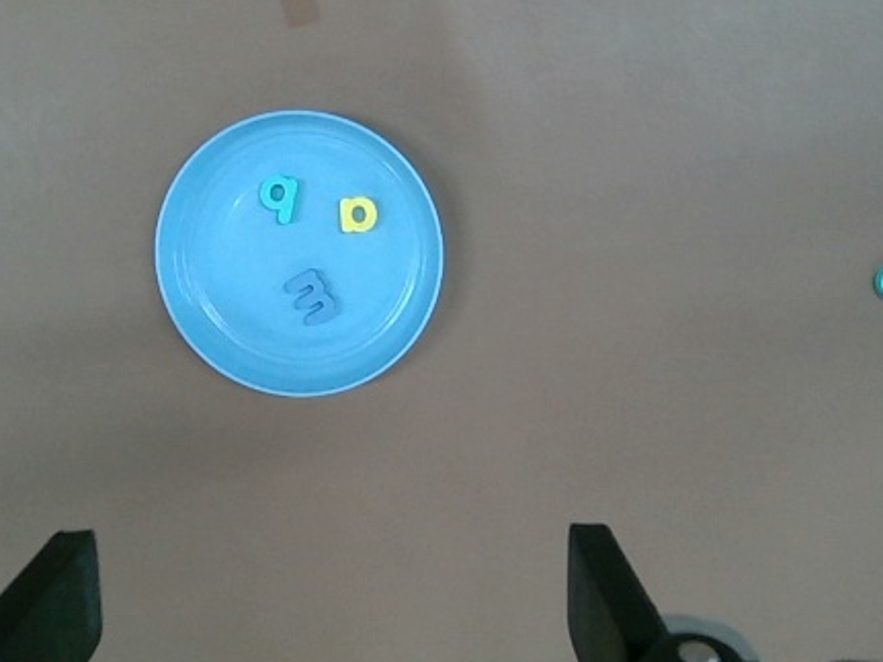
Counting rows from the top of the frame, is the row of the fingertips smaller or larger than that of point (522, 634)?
The row number is smaller for the fingertips.
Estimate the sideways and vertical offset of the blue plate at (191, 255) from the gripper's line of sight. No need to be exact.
For the TCP to aim directly at the blue plate at (191, 255), the required in-plane correction is 128 mm left and 19 mm up.
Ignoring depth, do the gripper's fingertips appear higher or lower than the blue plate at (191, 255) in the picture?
In the picture, the gripper's fingertips appear lower than the blue plate at (191, 255).
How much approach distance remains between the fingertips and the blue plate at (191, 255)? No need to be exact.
For the fingertips to be even with the blue plate at (191, 255), the arm must advance 397 mm.
